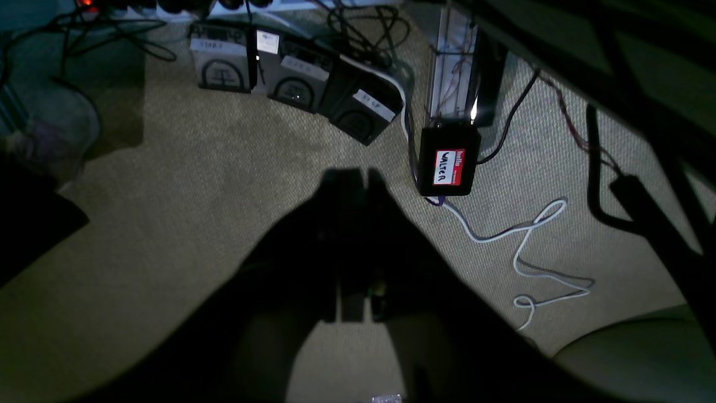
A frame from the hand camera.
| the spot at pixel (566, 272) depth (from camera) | 977 millimetres |
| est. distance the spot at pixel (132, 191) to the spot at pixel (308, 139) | 429 millimetres |
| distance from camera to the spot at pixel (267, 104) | 701 millimetres |
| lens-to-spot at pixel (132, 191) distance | 808 millimetres |
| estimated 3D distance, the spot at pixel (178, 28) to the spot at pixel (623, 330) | 1374 millimetres |
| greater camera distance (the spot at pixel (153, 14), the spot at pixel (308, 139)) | the spot at pixel (308, 139) |
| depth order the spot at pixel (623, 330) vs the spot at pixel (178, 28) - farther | the spot at pixel (623, 330) |
